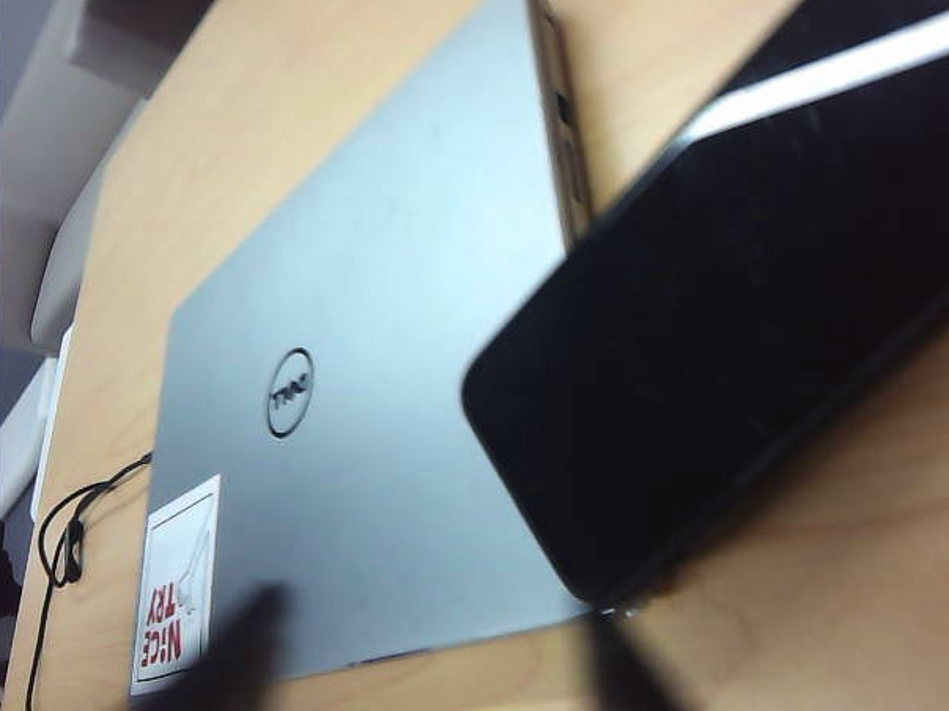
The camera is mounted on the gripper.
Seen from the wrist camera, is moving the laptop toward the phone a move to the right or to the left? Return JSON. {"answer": "right"}
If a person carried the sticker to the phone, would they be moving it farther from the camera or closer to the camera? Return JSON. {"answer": "closer"}
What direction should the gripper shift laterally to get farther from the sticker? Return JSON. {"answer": "right"}
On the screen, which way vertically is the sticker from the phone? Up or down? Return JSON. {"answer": "down"}
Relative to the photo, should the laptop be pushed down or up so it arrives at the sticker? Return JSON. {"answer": "down"}
